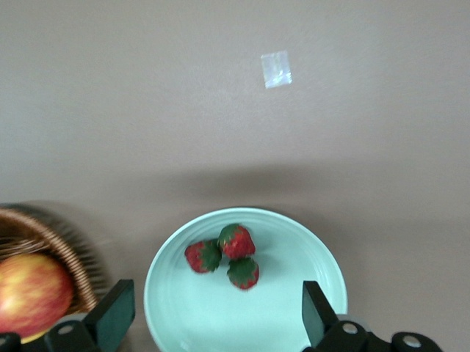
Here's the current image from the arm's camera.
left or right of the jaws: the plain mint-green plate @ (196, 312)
left
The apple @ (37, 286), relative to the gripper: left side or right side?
left
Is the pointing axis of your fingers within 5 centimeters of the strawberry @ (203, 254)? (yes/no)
yes
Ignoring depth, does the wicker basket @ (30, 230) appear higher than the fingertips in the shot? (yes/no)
yes
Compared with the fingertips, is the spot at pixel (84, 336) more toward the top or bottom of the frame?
bottom
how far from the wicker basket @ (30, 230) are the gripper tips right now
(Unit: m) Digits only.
0.227
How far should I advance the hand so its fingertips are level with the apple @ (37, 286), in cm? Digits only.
8.0
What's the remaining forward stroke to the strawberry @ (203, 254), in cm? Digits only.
9.9
